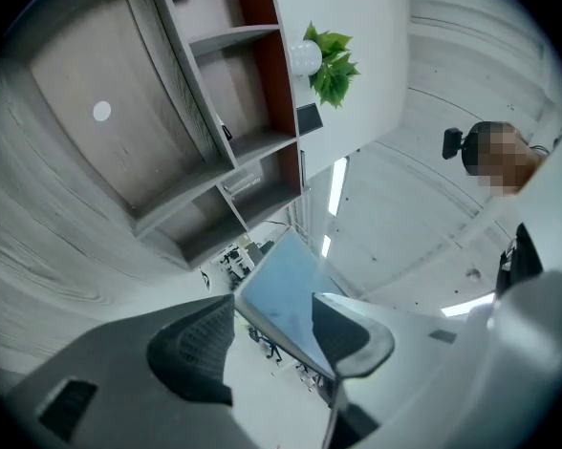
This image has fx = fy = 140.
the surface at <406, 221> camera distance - 1.79 m
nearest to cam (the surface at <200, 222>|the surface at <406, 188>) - the surface at <200, 222>
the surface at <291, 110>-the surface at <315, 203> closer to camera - the surface at <291, 110>
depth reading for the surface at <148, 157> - 0.29 m
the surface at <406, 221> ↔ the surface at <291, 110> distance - 2.37 m
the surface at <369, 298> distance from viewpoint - 4.00 m
